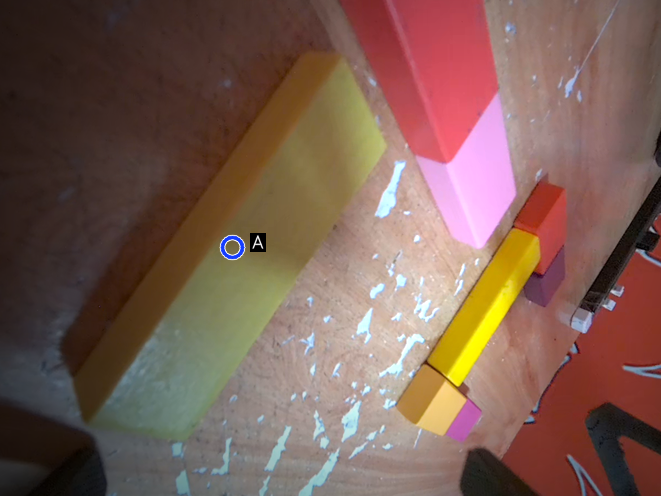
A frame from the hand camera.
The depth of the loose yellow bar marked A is 0.08 m.
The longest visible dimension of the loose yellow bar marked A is 0.09 m.
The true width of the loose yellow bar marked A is 0.03 m.
